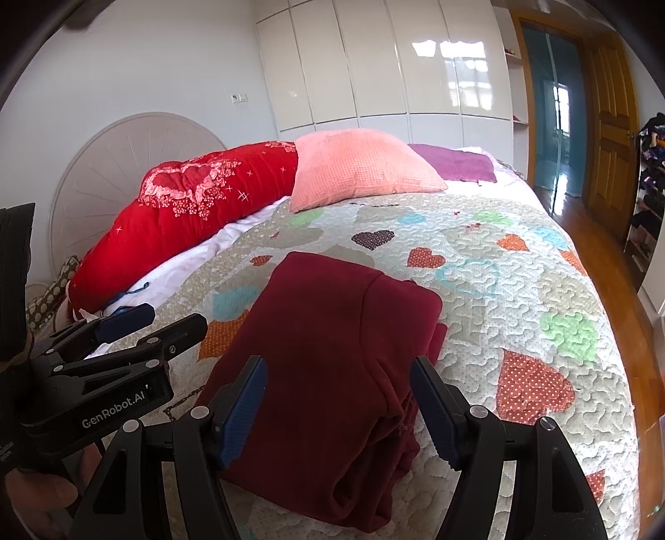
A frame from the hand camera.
closer to camera (the garment @ [328, 365] vs the surface at [158, 242]) - The garment @ [328, 365].
the surface at [476, 263] z-depth - 13.6in.
the surface at [413, 202] camera depth - 22.3in.
lens-to-surface at [533, 319] distance - 9.4in.
spatial distance the surface at [533, 319] to the garment @ [328, 365] - 9.9in.
estimated depth of the surface at [148, 123] - 39.0in.
measured depth of the surface at [240, 147] - 33.3in.
camera-to-surface at [344, 94] distance - 65.3in.
